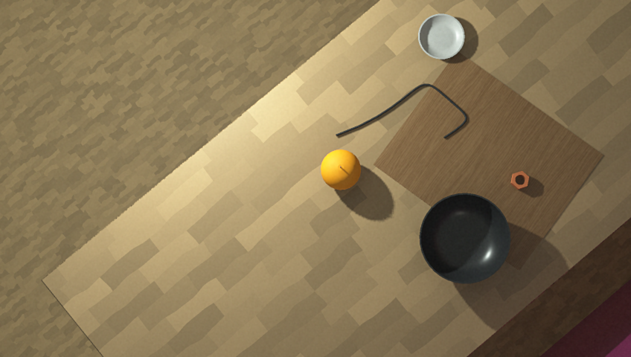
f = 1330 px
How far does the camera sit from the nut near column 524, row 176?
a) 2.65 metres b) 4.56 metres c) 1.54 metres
a
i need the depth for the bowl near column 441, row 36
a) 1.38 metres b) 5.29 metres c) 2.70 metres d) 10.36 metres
c
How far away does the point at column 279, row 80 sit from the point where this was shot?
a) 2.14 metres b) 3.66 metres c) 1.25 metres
b
